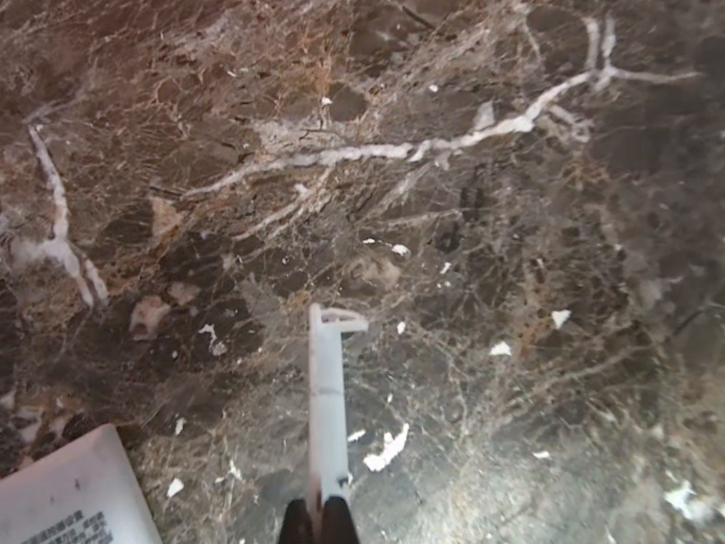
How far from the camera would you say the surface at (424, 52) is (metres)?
0.203 metres
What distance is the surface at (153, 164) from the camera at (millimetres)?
178 millimetres
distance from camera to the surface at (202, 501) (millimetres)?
170 millimetres
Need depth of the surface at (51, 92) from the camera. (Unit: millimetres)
173 millimetres
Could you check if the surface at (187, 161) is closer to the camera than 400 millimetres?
yes
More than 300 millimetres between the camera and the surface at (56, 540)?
no
